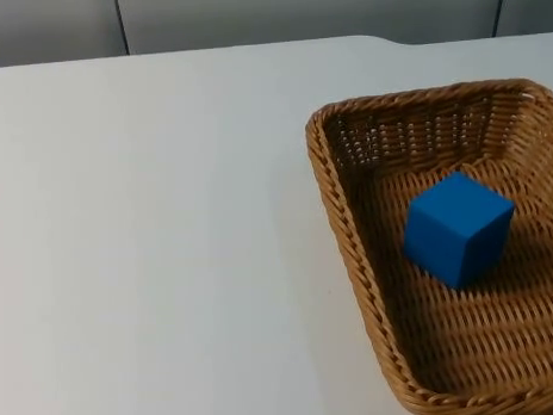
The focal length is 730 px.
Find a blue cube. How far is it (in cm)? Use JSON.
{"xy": [458, 225], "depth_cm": 48.3}
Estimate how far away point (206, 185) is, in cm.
62.0
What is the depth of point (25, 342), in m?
0.51
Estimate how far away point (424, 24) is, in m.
0.81
